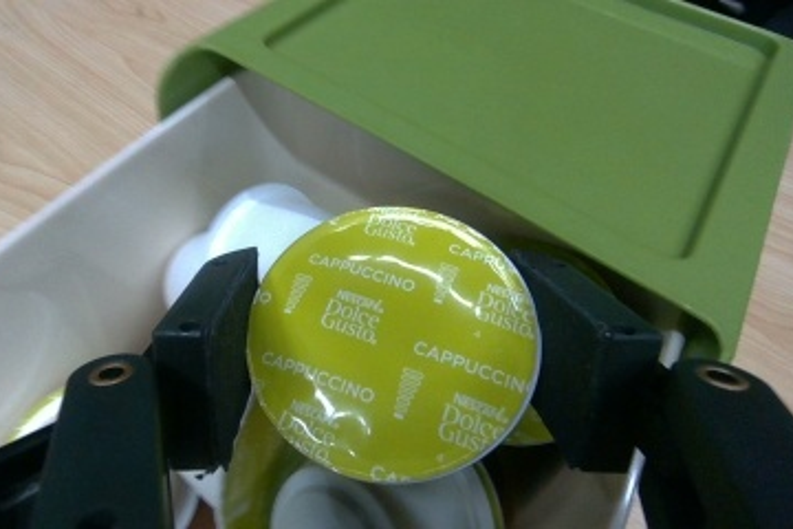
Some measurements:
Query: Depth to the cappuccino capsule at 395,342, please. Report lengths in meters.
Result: Somewhere near 0.084m.
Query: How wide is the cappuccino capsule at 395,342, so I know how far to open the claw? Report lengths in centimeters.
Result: Close to 5.2cm.
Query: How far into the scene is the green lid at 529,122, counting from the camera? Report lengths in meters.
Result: 0.122m from the camera.
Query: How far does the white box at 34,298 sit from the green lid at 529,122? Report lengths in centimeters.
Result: Roughly 13.4cm in a straight line.
